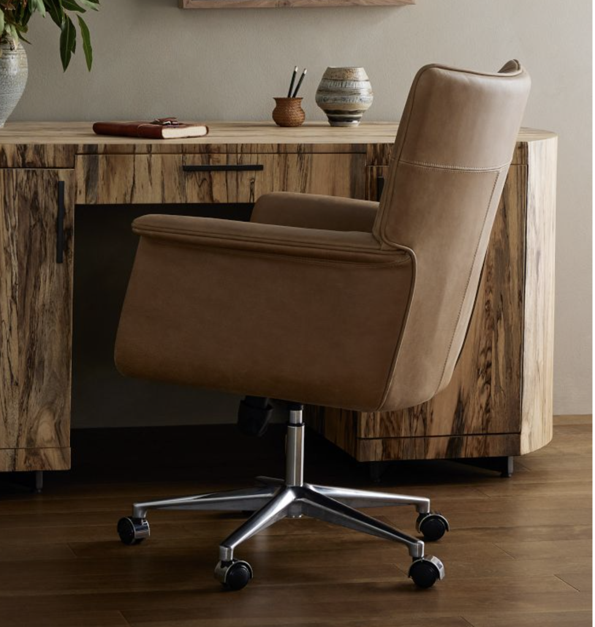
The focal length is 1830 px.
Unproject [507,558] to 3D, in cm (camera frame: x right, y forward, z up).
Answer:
(44, 384, -51)

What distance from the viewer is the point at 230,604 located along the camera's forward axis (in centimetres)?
344

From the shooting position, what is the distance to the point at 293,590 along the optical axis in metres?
3.54

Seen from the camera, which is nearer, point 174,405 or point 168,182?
point 168,182

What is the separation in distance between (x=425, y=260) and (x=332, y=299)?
7.5 inches

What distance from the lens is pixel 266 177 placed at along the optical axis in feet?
14.2

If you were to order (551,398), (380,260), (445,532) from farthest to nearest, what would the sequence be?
(551,398) > (445,532) > (380,260)

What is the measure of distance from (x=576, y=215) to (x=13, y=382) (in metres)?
2.03

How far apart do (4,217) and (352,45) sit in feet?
5.03

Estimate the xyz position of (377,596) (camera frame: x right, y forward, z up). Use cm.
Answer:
(15, 352, -54)

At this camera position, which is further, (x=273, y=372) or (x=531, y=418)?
(x=531, y=418)

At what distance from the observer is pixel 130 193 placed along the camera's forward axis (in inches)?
166

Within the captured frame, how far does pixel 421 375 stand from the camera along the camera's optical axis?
3467 mm

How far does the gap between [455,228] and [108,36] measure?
205 cm

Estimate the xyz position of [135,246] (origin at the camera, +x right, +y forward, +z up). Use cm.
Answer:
(-46, 525, 19)

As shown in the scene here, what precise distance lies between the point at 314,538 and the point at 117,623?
0.78 meters

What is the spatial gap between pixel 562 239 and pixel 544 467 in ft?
3.19

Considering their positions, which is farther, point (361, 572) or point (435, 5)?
point (435, 5)

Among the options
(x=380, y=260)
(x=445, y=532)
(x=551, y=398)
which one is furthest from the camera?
(x=551, y=398)

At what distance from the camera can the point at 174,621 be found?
3.32m

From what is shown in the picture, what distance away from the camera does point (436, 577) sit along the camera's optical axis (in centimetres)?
354

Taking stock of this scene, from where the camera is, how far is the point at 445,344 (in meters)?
3.54

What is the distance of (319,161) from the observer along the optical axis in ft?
14.3
